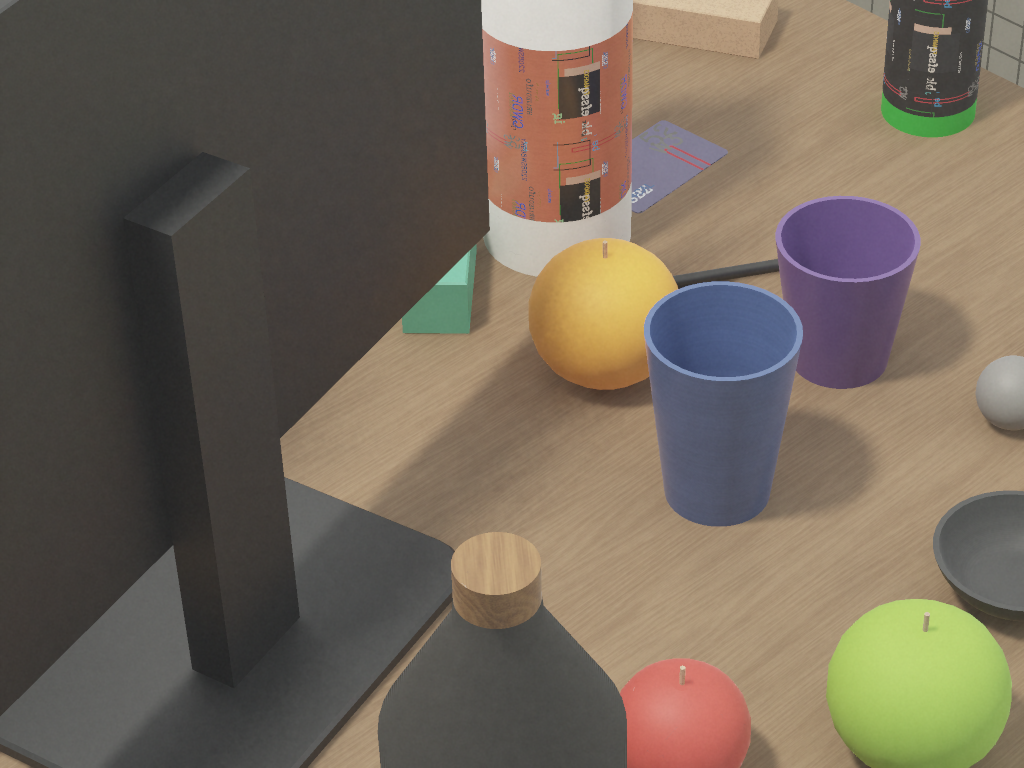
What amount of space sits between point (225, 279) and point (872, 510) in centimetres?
39.9

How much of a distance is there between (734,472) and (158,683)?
30.5cm

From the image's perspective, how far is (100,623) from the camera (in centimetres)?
124.3

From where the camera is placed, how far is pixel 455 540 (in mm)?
1297

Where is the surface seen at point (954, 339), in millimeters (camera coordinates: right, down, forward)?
(248, -25, 1412)

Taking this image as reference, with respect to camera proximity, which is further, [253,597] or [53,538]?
[253,597]

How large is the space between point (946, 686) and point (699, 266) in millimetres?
414

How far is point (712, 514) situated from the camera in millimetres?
1293

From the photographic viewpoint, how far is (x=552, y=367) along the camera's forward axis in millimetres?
1366

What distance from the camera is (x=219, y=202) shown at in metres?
1.06

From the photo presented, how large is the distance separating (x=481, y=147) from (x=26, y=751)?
384 mm

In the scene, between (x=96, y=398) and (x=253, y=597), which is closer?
(x=96, y=398)

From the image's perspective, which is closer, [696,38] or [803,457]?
[803,457]

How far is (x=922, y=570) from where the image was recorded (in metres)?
1.27

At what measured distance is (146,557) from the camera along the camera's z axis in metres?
1.15

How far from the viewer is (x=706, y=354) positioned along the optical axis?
4.271 feet

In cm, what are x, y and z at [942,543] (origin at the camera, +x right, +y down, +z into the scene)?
(21.4, 7.9, 125.6)
